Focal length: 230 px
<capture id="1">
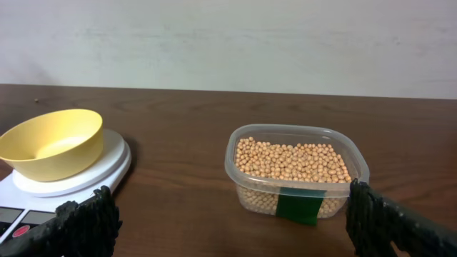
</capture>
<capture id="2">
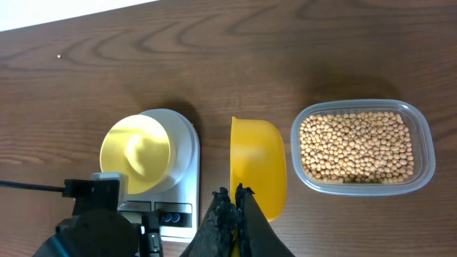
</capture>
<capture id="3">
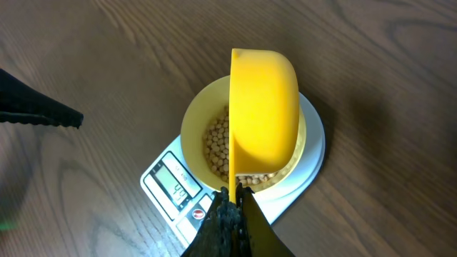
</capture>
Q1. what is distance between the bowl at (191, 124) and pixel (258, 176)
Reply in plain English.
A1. It comes to 8.7 centimetres.

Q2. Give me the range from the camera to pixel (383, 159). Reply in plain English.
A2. About 25.7 centimetres from the camera.

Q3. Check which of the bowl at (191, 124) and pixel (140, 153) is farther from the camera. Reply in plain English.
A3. Pixel (140, 153) lies farther out.

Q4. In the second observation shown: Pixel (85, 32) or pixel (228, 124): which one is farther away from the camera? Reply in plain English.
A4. The farther one is pixel (85, 32).

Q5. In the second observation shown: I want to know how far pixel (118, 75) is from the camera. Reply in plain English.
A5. Pixel (118, 75) sits about 49.0 centimetres away.

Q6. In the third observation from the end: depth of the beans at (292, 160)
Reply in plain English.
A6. Looks like 29.1 centimetres.

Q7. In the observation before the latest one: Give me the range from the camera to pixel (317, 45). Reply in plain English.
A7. 40.8 centimetres, roughly.

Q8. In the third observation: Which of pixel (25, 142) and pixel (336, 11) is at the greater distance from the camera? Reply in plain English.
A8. That's pixel (25, 142).

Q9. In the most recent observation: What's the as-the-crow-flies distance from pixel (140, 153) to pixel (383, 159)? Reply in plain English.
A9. approx 30.8 centimetres

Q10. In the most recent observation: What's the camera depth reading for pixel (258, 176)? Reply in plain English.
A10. It's roughly 23.7 centimetres from the lens.

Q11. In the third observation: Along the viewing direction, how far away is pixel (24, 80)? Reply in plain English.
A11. Its depth is about 43.4 centimetres.

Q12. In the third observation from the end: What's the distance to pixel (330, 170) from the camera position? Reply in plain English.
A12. Somewhere near 28.0 centimetres.

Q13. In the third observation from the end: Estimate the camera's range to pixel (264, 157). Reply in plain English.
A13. 29.4 centimetres or so.

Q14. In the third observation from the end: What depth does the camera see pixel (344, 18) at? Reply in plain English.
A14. Maybe 50.7 centimetres.

